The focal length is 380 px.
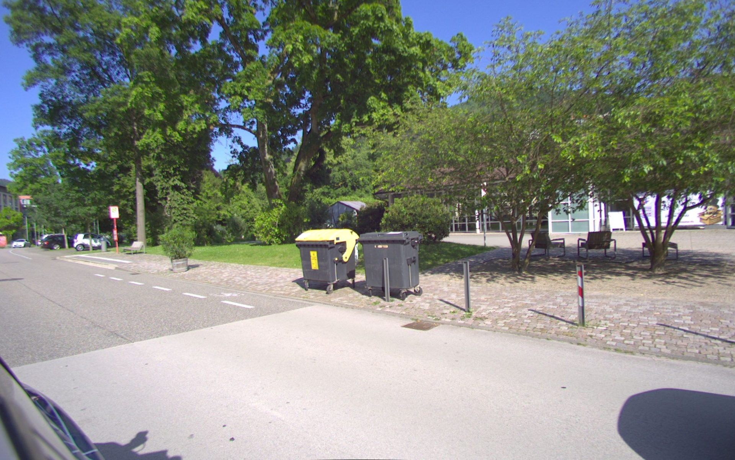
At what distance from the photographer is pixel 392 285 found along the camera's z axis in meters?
7.73

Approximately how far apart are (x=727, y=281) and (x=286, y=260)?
12.8 m

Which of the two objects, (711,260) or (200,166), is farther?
(200,166)

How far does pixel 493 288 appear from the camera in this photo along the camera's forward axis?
8.18 metres

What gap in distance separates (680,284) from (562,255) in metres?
4.91

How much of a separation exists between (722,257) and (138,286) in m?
16.0

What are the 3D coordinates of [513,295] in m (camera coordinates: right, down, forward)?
(2.98, 1.28, 7.53)

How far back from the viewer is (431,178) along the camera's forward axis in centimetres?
1028

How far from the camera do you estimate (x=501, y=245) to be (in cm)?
1680

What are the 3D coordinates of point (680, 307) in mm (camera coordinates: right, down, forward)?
(4983, 1190, 5974)

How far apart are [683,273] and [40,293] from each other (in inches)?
616

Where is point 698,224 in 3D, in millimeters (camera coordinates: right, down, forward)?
(16013, -223, 18169)

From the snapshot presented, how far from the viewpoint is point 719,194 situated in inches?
270

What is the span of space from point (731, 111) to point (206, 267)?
16176mm

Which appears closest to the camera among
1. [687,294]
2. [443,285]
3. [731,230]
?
[687,294]

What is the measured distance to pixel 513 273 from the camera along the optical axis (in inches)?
381

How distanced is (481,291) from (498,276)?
1.77m

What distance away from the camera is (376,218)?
31.7 metres

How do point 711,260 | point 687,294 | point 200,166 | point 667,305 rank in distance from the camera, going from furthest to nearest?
point 200,166, point 711,260, point 687,294, point 667,305

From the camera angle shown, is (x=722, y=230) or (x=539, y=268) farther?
(x=722, y=230)

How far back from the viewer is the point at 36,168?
187 feet

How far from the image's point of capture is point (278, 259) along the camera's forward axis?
1581cm
